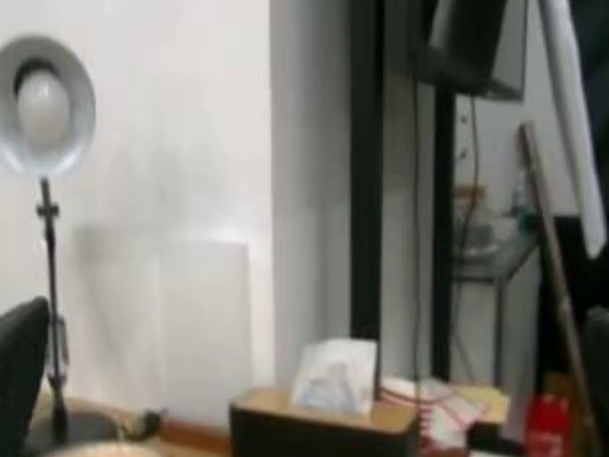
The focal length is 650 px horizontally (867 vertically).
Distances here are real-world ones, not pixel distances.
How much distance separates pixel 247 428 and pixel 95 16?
0.538 meters

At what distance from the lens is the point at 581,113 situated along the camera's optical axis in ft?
3.853

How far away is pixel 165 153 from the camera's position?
95.7 centimetres

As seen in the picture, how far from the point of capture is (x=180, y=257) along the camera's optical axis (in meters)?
0.916

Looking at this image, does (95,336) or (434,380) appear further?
(434,380)

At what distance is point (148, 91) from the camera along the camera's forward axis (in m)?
0.960

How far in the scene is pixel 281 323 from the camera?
0.918 meters

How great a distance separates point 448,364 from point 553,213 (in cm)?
144.9

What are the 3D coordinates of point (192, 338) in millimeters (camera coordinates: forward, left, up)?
(923, 165, -121)

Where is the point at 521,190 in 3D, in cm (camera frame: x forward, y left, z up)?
(272.7, -88.6, 10.9)

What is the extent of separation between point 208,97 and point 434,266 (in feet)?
2.330

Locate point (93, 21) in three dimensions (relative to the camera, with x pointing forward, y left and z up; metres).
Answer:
(0.992, 0.328, 0.239)

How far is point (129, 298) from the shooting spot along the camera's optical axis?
3.325 ft

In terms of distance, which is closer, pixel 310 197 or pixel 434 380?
pixel 310 197

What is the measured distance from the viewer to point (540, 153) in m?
2.752

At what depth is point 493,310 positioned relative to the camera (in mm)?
1824

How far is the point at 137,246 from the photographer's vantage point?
0.998m

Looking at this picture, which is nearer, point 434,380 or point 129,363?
point 129,363

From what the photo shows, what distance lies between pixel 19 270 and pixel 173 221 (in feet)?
1.171

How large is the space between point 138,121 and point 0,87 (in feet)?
1.009

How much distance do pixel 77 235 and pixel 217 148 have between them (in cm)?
30.2
